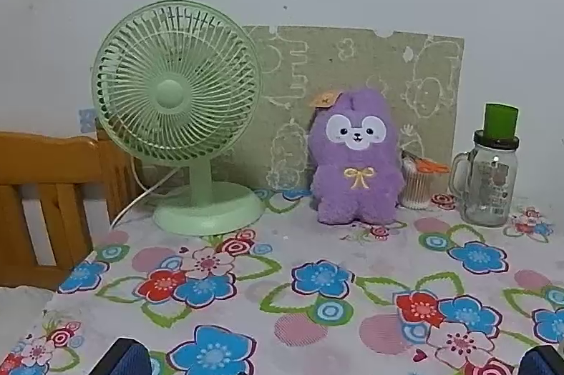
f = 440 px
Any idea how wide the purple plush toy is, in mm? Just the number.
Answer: 128
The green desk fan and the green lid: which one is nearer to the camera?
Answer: green desk fan
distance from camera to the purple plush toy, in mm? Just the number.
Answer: 639
